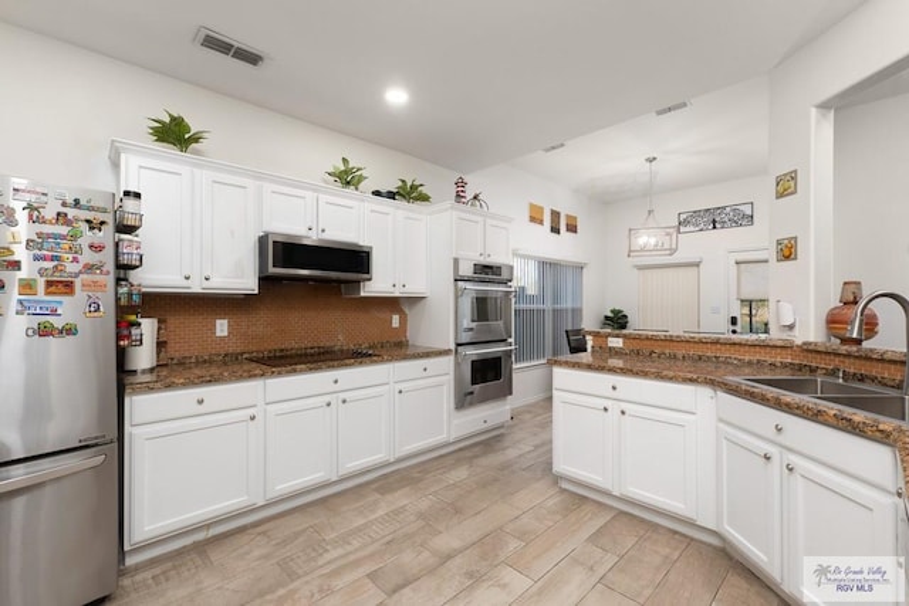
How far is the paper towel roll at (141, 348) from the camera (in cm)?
222.3
